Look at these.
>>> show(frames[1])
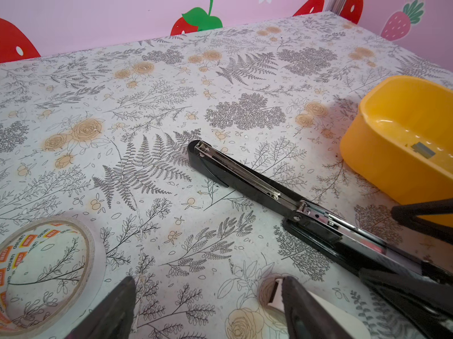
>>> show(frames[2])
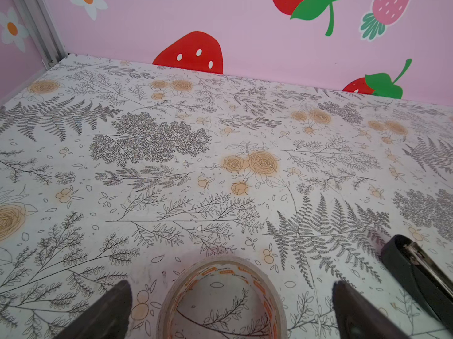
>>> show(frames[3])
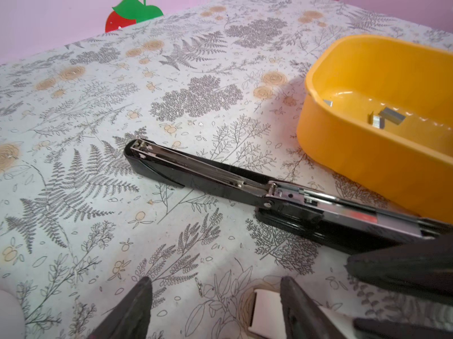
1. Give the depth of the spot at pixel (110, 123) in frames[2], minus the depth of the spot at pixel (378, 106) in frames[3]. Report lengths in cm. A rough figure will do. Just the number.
4
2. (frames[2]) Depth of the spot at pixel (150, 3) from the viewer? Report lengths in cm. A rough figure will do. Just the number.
40
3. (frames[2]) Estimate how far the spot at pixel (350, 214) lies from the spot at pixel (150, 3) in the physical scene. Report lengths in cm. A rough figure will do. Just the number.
48
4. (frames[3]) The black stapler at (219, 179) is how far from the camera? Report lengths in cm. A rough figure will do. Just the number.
17
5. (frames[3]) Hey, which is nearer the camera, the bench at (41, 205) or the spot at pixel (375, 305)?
spot at pixel (375, 305)
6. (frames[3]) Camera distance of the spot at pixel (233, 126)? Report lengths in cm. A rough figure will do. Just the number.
24
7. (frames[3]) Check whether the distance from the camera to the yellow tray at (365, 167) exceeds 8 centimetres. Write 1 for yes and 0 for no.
1
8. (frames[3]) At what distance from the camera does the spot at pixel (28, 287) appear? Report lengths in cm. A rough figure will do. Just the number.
14
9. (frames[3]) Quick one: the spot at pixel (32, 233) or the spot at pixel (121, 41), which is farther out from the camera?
spot at pixel (121, 41)
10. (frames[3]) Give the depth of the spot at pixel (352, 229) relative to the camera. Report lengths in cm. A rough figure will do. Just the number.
15
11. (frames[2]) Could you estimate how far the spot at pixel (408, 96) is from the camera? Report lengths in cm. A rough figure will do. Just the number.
49
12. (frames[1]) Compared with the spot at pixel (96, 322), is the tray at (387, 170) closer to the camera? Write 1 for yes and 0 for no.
0
